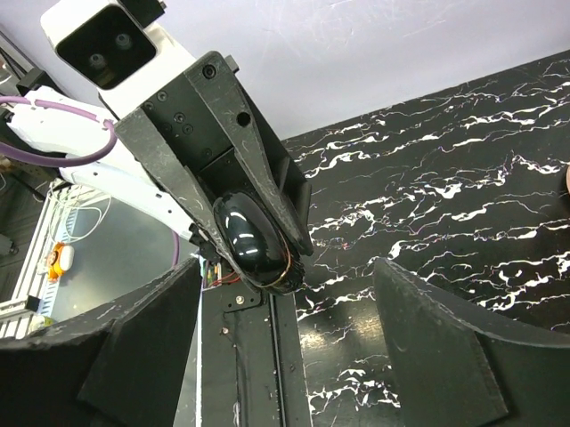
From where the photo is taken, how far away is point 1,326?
2.259 ft

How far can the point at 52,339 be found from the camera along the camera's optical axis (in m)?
0.066

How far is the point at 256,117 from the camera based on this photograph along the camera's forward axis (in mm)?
204

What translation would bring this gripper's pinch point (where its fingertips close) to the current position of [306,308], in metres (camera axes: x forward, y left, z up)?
(0.400, -0.031, -0.124)

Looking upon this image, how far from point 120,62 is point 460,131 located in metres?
0.604

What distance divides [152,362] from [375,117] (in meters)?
0.696

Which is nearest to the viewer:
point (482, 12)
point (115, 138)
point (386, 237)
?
point (115, 138)

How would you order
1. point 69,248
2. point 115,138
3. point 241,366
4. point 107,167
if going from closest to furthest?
point 115,138 < point 107,167 < point 241,366 < point 69,248

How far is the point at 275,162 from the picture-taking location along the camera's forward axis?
0.215 m

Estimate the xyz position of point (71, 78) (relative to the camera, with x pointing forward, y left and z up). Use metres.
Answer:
(0.668, 0.420, 0.269)

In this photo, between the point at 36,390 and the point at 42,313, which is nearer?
the point at 36,390

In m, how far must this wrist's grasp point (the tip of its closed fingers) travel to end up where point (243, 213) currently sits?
0.029

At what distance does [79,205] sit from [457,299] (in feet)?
3.105

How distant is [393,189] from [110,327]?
58.6 cm

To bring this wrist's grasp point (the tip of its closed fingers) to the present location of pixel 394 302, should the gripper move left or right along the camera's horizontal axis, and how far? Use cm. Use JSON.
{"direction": "right", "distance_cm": 3.7}

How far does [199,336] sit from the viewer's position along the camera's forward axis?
22.67 inches

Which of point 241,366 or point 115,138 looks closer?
point 115,138

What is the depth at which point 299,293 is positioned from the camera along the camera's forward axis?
1.857ft

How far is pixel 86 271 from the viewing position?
2.398 feet

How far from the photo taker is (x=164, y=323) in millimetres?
106

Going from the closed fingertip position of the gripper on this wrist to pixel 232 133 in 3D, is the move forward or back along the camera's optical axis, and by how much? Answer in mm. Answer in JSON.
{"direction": "forward", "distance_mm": 38}

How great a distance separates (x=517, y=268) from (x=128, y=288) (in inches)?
26.08

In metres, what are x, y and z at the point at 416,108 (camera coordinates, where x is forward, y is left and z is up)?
(0.693, -0.255, 0.218)

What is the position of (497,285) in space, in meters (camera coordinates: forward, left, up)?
(0.482, -0.292, -0.095)

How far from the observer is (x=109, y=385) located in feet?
0.242

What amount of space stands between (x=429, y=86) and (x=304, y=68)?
10.26 inches
